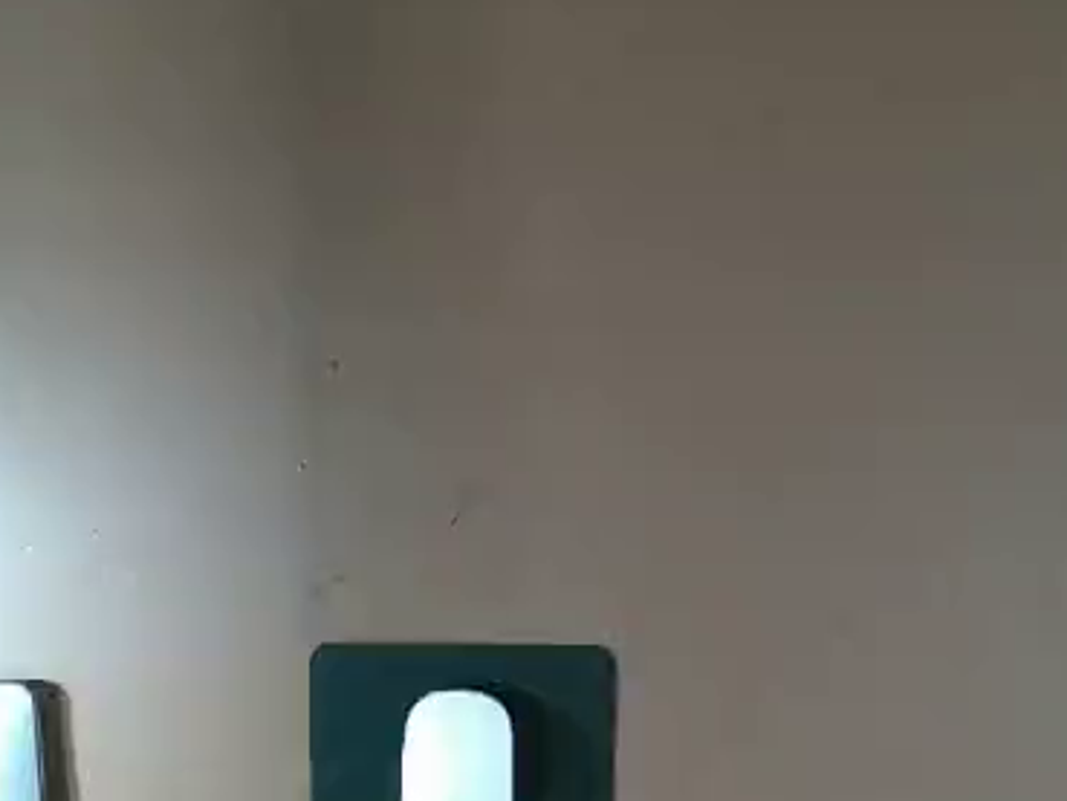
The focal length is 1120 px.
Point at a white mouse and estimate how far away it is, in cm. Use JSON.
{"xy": [458, 733], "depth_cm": 57.2}
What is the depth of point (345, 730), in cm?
60.2
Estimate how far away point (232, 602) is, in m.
0.594
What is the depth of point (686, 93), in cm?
56.2
